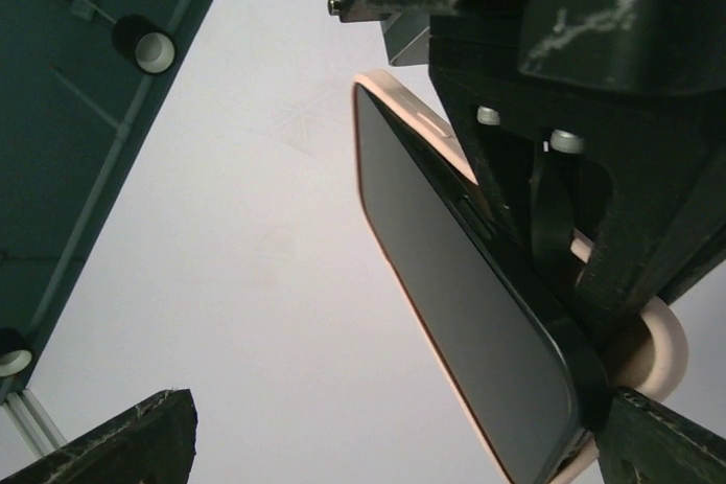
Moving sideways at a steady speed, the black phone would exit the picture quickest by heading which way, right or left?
right

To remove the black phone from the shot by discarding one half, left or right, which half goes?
right

